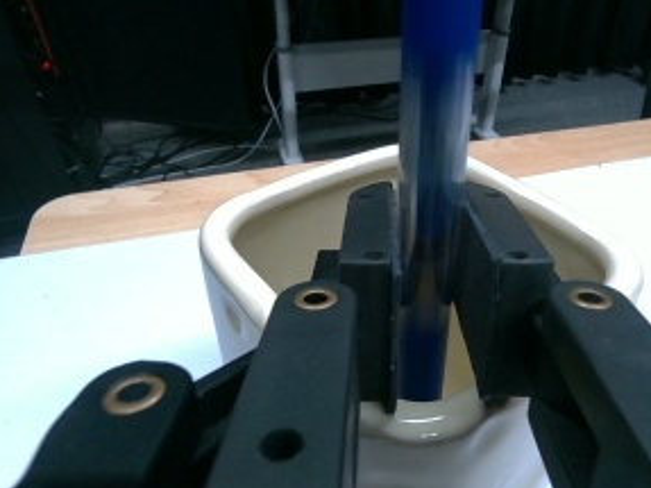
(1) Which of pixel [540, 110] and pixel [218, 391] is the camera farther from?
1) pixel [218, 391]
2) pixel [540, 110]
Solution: 2)
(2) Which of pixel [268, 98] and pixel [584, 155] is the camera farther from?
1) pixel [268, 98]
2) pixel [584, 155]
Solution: 1)
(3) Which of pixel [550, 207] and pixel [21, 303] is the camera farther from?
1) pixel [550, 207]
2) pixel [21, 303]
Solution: 2)
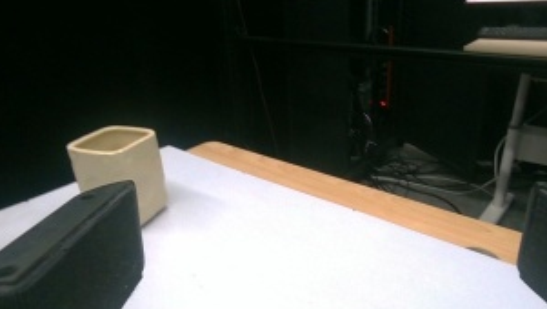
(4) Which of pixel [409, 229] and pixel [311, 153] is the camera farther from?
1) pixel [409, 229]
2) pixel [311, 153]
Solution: 2)
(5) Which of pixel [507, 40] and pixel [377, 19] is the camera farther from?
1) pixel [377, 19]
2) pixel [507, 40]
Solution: 1)
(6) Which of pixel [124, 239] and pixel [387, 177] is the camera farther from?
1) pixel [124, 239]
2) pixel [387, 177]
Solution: 2)
